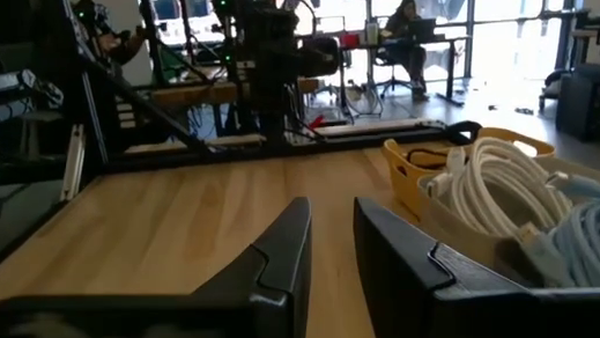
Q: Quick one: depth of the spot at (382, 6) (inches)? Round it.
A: About 164 in.
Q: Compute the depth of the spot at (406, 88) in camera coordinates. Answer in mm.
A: About 4615 mm.
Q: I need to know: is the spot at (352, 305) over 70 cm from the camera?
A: No.
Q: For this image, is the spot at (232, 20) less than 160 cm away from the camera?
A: Yes.
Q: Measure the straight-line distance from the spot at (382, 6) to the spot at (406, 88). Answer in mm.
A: About 1027 mm.
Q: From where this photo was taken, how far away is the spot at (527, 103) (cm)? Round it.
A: About 373 cm.
